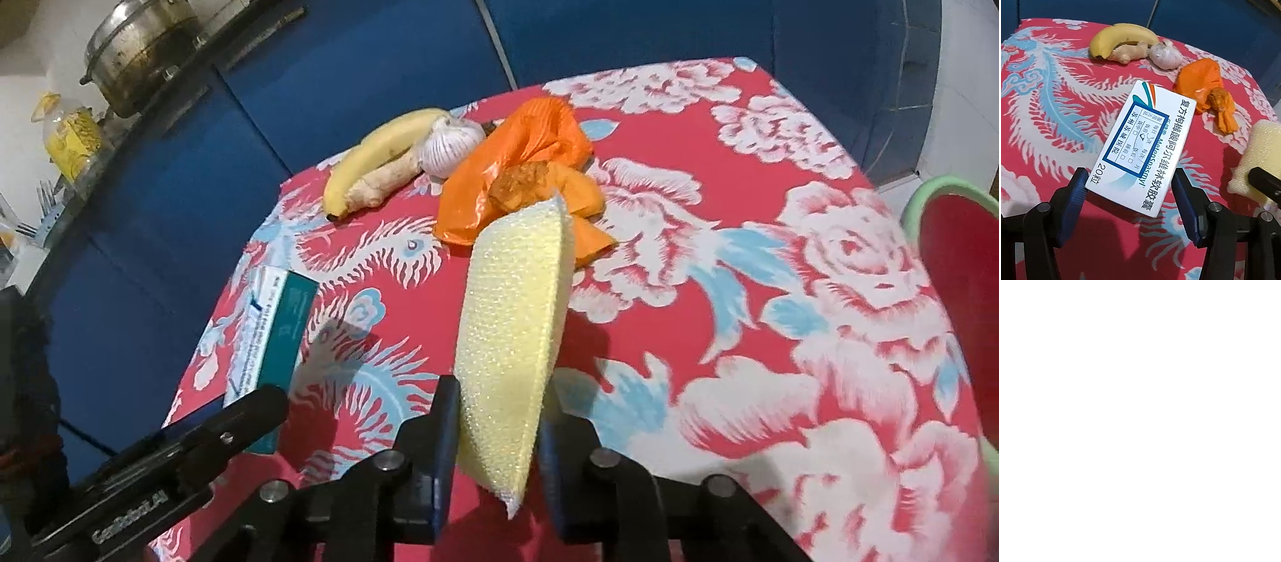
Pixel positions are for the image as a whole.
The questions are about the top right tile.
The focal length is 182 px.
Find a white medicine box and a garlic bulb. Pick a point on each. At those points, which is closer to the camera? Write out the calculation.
White medicine box: pixel (1144, 144), depth ≈ 11.7 cm
Garlic bulb: pixel (1165, 57), depth ≈ 25.7 cm
Comparison: 11.7 < 25.7
Closer: white medicine box
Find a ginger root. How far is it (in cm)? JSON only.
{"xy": [1130, 53], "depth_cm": 25.1}
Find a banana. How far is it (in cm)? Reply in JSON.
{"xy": [1121, 38], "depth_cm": 27.0}
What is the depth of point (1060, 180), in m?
0.14
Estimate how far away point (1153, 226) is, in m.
0.13
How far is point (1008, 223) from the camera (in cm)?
6.3
